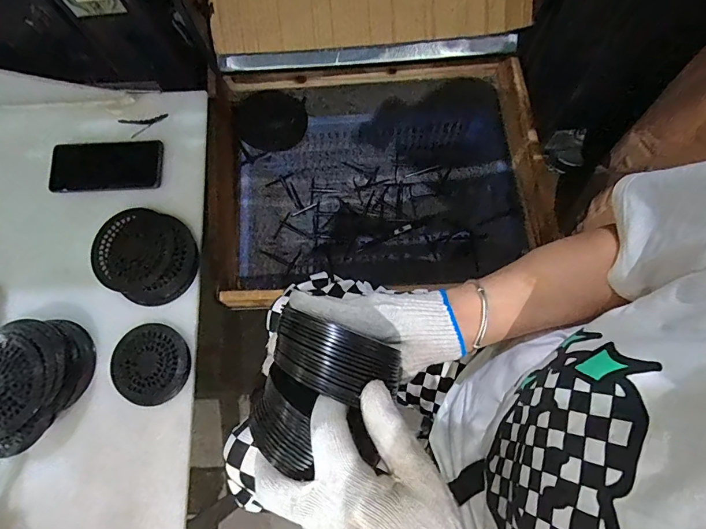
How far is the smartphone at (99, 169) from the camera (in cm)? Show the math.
Edges: (50, 168), (163, 164)
Actual size across the line of sight ≈ 16.3 cm
Apparent size = √((163 - 50)² + (168 - 164)²) = 113 px
Focal length ≈ 420 px
Distance = focal length · actual size / apparent size = 420 · 16.3 / 113 = 60.6 cm
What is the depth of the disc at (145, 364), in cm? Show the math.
Edges: (150, 323), (150, 406)
Actual size across the line of sight ≈ 10.9 cm
Apparent size = 406 - 323 = 83 px
Distance = focal length · actual size / apparent size = 420 · 10.9 / 83 = 55.2 cm
